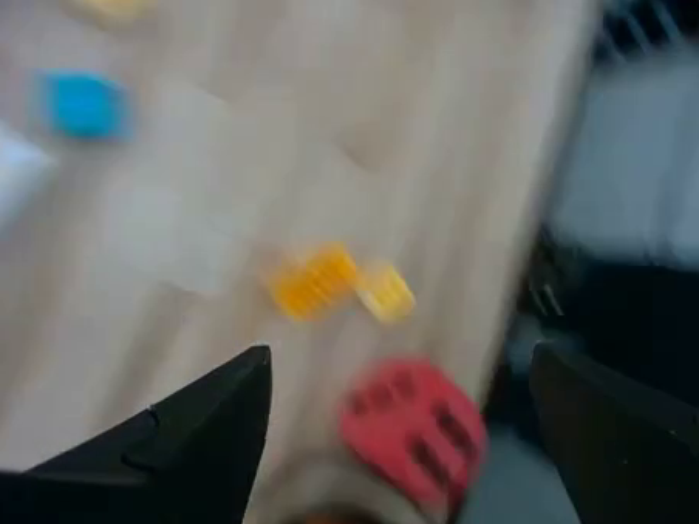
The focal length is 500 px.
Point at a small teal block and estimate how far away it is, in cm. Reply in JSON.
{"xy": [85, 96], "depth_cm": 28.1}
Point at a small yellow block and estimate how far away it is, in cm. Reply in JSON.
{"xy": [384, 292], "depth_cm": 39.3}
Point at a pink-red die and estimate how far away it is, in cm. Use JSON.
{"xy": [412, 419], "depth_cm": 34.7}
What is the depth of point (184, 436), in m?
0.066
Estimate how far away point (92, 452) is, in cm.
6.2
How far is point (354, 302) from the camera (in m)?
0.404
